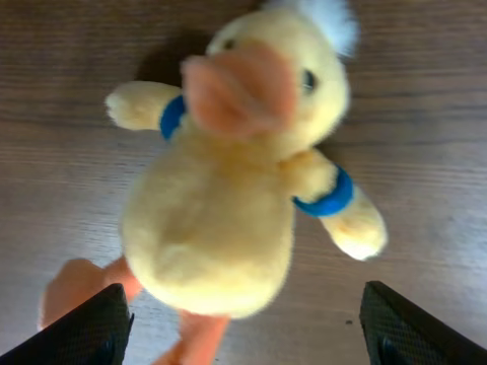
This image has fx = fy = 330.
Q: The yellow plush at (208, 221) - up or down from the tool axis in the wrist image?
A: Up.
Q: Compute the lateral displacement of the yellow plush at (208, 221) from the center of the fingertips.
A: Left: 0.012 m.
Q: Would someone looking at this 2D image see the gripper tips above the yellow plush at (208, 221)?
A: No.
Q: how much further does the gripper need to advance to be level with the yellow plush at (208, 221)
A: 0.017 m.
